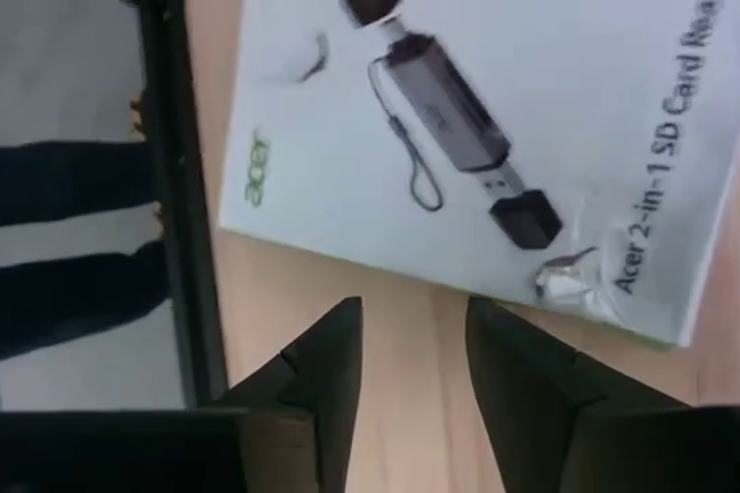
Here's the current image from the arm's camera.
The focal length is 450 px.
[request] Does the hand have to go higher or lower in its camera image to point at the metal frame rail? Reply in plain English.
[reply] Move up in the image.
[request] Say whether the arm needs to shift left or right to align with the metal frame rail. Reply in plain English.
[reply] Easy: left.
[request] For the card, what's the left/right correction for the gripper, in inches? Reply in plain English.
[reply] It's 0.7 inches to the right.
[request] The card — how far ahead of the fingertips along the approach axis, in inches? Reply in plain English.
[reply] Approx. 0.6 inches.
